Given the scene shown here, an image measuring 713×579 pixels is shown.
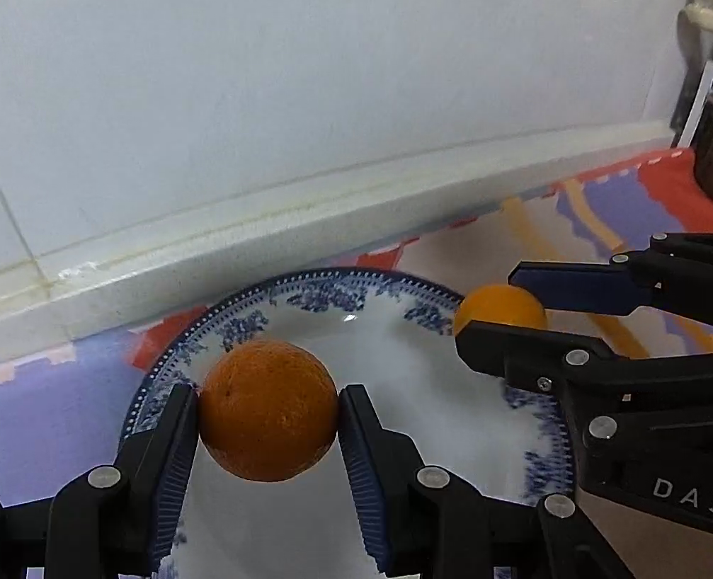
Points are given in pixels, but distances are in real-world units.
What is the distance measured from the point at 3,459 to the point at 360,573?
185 mm

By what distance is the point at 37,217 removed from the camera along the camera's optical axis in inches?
6.46

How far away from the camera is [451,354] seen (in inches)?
9.16

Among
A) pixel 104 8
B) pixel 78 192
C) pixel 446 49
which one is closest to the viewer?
pixel 104 8

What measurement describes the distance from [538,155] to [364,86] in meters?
0.182

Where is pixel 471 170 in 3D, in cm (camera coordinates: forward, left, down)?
(29.3, -8.3, -8.2)

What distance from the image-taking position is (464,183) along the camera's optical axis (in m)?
0.290

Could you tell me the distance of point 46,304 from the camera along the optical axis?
0.183 meters

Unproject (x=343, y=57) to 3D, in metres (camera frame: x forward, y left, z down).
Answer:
(0.196, 0.002, -0.115)

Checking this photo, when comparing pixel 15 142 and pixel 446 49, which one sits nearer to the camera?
pixel 15 142

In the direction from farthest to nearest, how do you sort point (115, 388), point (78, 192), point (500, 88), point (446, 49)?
point (500, 88) > point (446, 49) > point (115, 388) > point (78, 192)

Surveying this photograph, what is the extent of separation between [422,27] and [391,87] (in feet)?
0.129

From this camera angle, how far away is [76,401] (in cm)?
18.5

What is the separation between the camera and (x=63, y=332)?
198 mm

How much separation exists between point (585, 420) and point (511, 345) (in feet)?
0.128

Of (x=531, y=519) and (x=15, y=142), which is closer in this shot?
(x=531, y=519)

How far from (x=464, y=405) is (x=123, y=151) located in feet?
0.679

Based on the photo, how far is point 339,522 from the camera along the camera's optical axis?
0.559 feet

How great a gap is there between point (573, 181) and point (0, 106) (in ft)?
1.390

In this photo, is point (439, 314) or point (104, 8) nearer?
point (104, 8)

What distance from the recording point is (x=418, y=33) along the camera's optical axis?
0.206 meters

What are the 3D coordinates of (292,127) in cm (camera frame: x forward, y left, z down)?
(21.1, 3.0, -8.3)

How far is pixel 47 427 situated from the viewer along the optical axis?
0.173 metres
